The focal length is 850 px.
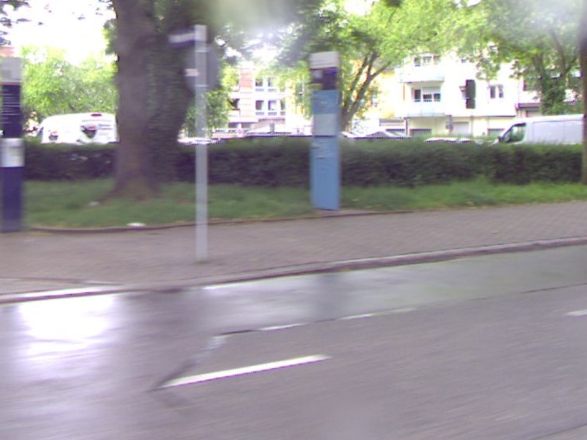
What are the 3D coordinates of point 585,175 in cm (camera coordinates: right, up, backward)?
(746, 124, -2449)

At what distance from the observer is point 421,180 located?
62.0ft

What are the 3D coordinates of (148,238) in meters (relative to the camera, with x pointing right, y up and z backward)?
(-1.98, -0.26, -11.59)

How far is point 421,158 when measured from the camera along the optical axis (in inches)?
838

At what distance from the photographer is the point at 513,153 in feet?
81.6

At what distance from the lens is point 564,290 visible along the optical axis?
907 cm

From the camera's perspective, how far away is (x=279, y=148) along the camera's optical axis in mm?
19009

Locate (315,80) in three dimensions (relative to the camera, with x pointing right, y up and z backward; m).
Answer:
(0.38, 2.48, -16.02)

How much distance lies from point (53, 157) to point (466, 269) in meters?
13.5

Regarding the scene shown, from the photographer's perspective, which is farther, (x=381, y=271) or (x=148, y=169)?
(x=148, y=169)

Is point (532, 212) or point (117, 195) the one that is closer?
point (117, 195)

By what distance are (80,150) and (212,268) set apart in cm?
1354

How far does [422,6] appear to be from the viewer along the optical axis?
2142 inches

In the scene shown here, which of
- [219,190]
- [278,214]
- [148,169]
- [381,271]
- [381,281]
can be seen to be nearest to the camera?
[381,281]

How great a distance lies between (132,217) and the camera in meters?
12.8

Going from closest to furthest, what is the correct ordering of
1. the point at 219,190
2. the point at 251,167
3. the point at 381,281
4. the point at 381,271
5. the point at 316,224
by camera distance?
the point at 381,281, the point at 381,271, the point at 316,224, the point at 219,190, the point at 251,167

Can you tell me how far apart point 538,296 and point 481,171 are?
15.3m

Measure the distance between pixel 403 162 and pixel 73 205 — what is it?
957cm

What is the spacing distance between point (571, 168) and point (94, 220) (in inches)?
690

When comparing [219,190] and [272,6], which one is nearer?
[219,190]

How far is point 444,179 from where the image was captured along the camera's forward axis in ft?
62.6

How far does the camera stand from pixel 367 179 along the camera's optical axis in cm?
1755

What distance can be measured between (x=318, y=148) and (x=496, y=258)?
17.6 ft
